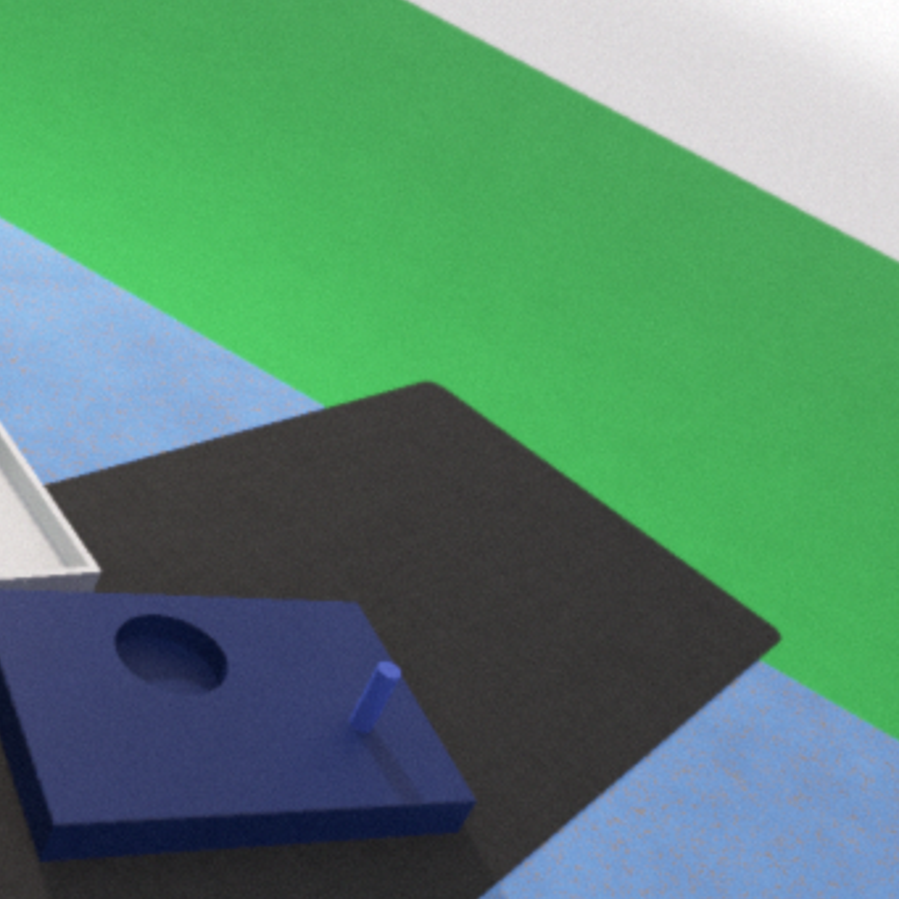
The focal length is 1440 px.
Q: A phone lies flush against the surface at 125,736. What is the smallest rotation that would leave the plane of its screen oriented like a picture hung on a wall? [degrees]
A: 90
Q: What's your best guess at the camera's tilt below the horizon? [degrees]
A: 25
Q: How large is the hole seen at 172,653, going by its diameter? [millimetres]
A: 42
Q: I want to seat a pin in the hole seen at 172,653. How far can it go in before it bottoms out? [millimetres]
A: 10
